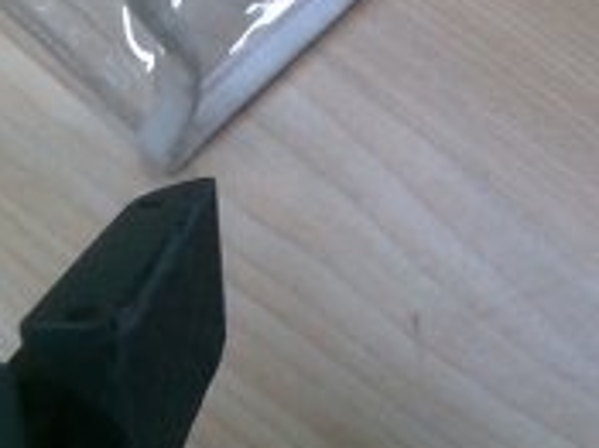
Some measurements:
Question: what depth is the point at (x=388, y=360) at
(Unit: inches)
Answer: Its depth is about 6.4 in.

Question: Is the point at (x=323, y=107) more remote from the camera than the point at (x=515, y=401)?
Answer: Yes.

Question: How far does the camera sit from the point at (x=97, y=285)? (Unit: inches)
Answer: Looks like 3.0 in.

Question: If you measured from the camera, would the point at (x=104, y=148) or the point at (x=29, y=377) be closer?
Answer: Looks like the point at (x=29, y=377).

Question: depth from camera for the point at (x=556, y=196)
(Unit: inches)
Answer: About 7.0 in.

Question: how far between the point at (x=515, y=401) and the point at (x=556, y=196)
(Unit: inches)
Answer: The distance is about 2.0 in.

